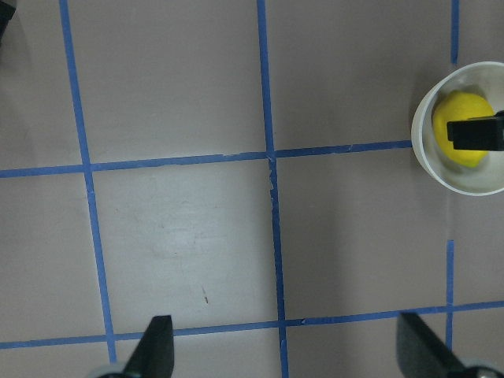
Question: How far left or right, up or down, and forward or back must the fingertips move to reach the lemon? I need it in centimetres. Answer in a sentence.
Answer: It's 22.9 cm right, 12.6 cm up and 28.7 cm forward.

